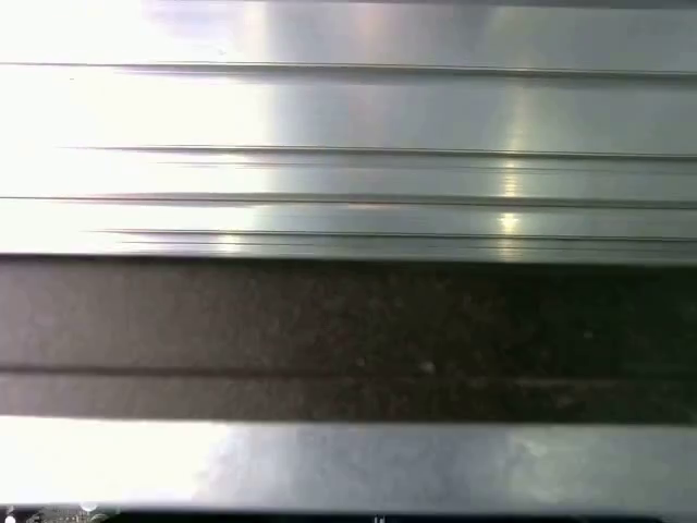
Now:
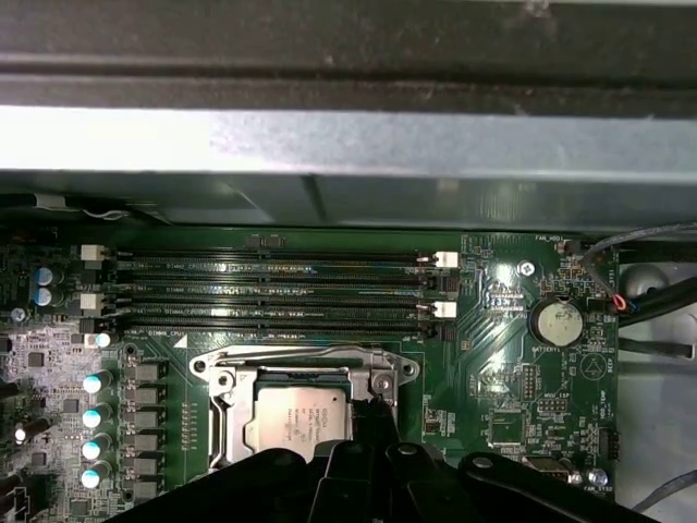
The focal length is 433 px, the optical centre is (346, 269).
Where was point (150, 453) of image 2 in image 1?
out of view
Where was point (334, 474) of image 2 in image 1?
on the gripper
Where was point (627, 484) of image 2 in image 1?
out of view
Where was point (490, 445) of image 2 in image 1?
out of view
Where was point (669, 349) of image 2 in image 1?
out of view
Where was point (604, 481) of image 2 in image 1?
out of view
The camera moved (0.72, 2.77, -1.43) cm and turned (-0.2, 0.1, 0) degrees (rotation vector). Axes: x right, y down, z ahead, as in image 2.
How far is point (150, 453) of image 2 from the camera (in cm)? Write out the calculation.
Match in image 1: out of view, so can't triangulate
Depth ≈ 19.1 cm
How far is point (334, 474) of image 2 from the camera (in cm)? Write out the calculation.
Match in image 1: it moves with the camera, so can't triangulate
Depth ≈ 10.1 cm
